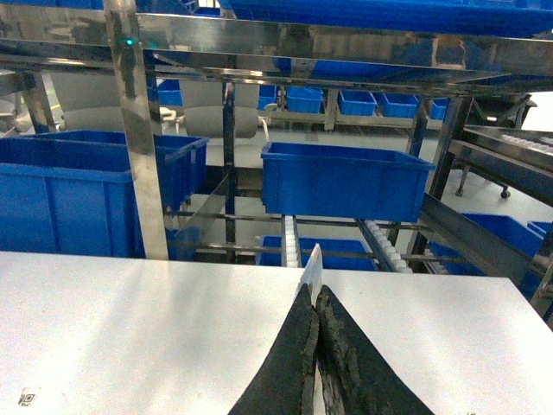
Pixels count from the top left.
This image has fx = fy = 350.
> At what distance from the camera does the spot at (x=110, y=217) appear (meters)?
0.601 m.
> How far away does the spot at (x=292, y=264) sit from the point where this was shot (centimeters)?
68.5 cm.
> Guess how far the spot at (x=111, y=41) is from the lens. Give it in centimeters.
40.3 cm.
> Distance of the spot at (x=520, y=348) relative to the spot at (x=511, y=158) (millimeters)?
607 mm.
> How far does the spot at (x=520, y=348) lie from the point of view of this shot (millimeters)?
439 mm.
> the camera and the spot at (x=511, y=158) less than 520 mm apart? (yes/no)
No.
